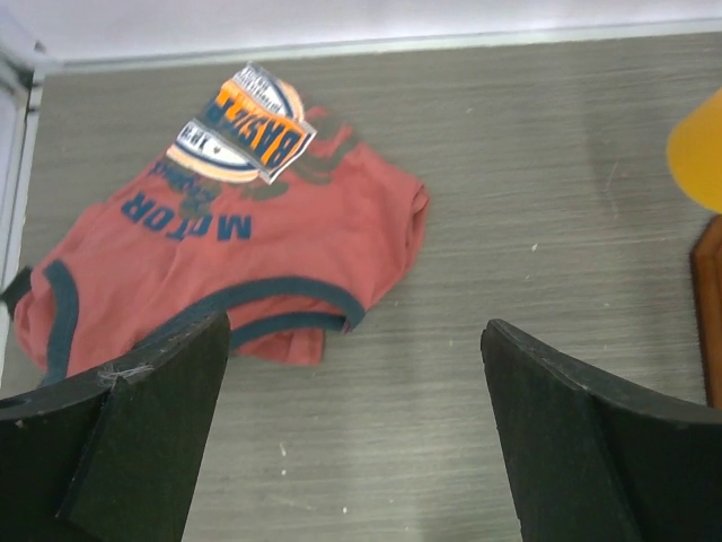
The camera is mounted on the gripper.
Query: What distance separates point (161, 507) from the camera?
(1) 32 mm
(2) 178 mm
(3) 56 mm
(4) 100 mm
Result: 4
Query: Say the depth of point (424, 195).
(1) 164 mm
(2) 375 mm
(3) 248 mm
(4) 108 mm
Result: 2
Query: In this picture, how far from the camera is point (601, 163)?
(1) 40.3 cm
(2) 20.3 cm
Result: 1
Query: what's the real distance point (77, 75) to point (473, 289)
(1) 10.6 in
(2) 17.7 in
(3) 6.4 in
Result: 2
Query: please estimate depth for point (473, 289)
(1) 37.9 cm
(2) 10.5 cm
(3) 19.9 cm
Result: 1
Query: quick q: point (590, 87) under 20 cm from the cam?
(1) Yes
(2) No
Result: 2
